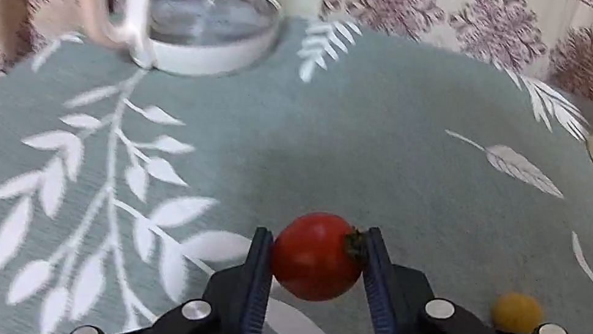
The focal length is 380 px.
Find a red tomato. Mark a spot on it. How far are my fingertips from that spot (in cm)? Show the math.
Where the fingertips would meet: pixel (314, 244), depth ~ 13.1 cm
Red tomato: pixel (317, 265), depth ~ 10.9 cm
Forward = object depth - fingertip depth = 10.9 - 13.1 = -2.2 cm
Right of the fingertips ~ 0.1 cm
Down from the fingertips ~ 0.1 cm
Straight-line distance = sqrt(forward**2 + right**2 + down**2) = sqrt((-2.2)**2 + 0.1**2 + 0.1**2) = 2.2 cm
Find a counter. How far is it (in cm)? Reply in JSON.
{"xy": [380, 125], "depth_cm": 28.8}
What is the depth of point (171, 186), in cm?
20.3
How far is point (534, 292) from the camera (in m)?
0.186
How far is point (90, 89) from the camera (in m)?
0.257
